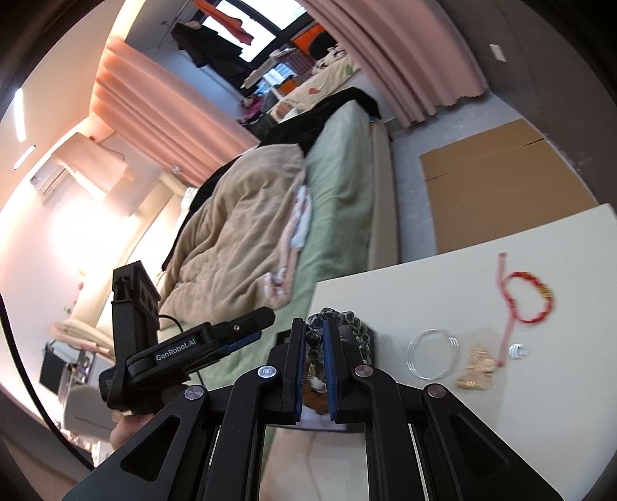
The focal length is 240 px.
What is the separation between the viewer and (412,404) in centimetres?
6.3

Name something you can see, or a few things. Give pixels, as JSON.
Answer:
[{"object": "thin silver hoop", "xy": [434, 353]}, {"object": "small silver ring", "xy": [518, 351]}, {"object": "white table", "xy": [540, 411]}, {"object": "dark grey bead bracelet", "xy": [339, 320]}, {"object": "red string bracelet", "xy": [534, 299]}]

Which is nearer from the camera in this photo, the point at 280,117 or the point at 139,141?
the point at 280,117

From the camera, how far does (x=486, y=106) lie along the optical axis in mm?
874

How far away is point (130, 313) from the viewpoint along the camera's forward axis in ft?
0.490

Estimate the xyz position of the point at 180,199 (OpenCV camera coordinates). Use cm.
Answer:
(-138.0, -68.7, 216.6)

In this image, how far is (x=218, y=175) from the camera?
0.786 m

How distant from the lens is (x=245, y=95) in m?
1.721

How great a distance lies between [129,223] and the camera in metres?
1.713

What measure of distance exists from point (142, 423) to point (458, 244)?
88.0cm

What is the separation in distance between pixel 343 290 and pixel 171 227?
2255mm

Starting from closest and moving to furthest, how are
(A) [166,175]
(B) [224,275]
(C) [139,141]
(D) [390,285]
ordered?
(D) [390,285], (B) [224,275], (C) [139,141], (A) [166,175]

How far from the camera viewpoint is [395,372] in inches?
8.33

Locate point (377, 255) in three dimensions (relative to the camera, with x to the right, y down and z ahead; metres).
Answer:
(0.170, -0.025, 0.598)

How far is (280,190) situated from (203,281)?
318 mm

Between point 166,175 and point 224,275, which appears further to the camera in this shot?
point 166,175

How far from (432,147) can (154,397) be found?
1.408 meters

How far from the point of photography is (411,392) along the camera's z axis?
68mm
